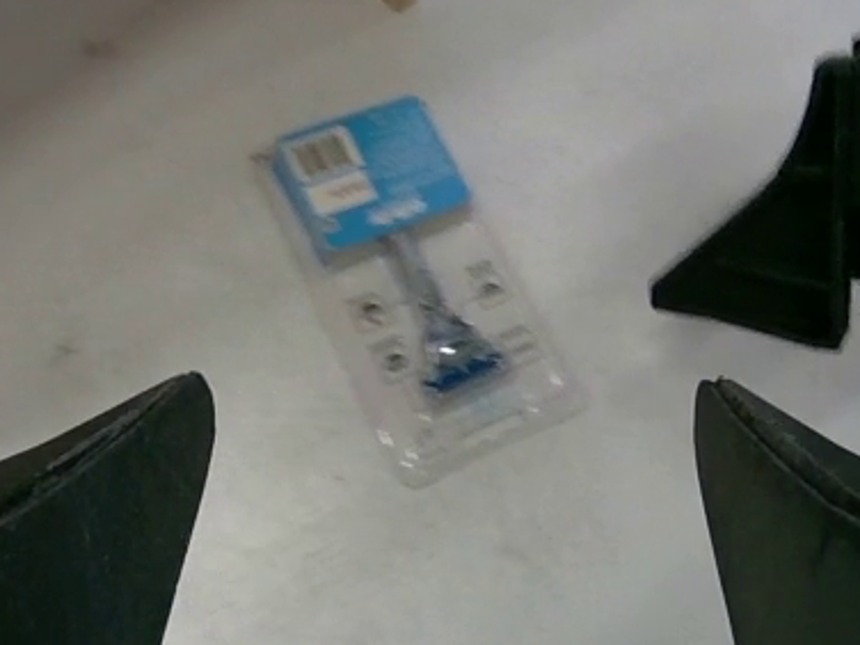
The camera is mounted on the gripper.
[INFO] camera range to the blue-carded blister pack @ 433,325 (cm): 45.4
[INFO] the blue-carded blister pack @ 433,325 - width (cm): 9.8
[INFO] length of the blue-carded blister pack @ 433,325 (cm): 18.4
